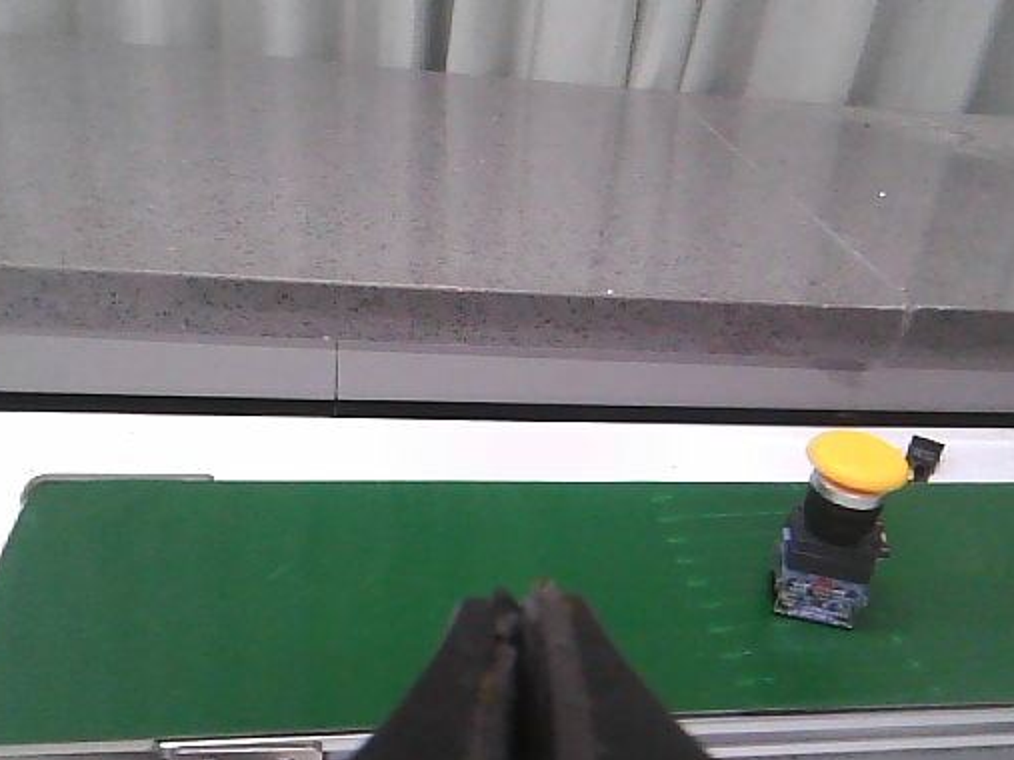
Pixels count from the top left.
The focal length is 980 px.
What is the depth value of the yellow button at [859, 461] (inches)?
That's 15.3 inches.

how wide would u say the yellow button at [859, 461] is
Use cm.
Around 3.7 centimetres, I'd say.

